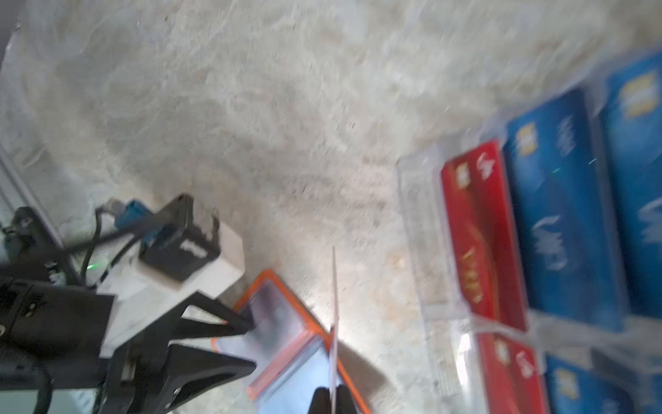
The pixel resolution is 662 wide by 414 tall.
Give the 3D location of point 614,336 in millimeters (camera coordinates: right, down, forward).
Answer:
(110, 47, 108)

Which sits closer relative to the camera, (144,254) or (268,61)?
(144,254)

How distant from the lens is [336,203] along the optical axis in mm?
234

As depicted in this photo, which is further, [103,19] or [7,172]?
[7,172]

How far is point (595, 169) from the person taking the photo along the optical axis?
0.11 m

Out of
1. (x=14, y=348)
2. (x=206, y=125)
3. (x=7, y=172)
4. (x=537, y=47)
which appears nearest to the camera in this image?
(x=14, y=348)

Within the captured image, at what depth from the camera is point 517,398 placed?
0.14 m

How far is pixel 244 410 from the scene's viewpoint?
0.860 feet

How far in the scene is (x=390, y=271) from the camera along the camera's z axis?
0.718 feet

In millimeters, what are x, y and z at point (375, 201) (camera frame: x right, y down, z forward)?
(34, -2, 223)

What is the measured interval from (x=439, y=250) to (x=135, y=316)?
198 millimetres

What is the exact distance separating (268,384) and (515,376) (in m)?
0.20

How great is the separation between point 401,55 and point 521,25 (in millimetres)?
73

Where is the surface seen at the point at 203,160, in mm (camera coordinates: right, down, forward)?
(-121, -40, 277)

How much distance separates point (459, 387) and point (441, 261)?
0.291 ft

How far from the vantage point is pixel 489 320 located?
15.6cm

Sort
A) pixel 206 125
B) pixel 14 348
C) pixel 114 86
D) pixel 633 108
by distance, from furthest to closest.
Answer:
pixel 114 86 → pixel 206 125 → pixel 14 348 → pixel 633 108

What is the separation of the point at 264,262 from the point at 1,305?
0.16 m

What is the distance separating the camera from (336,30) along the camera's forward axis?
235mm

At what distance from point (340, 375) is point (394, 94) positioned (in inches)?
8.32

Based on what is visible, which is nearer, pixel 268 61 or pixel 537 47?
pixel 537 47

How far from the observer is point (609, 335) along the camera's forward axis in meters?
0.11

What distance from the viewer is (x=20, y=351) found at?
0.13m
